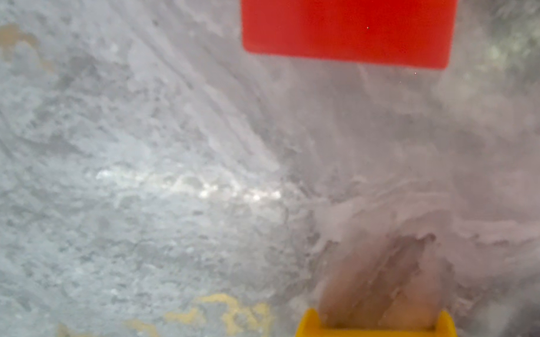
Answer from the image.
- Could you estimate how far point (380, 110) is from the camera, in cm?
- 7.6 centimeters.
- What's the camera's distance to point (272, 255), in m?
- 0.096 meters.
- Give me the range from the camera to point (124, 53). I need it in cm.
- 8.6 centimeters.
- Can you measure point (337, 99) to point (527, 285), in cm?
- 6.0 centimeters.
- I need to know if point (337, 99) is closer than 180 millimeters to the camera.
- Yes.
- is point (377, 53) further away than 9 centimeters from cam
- No.
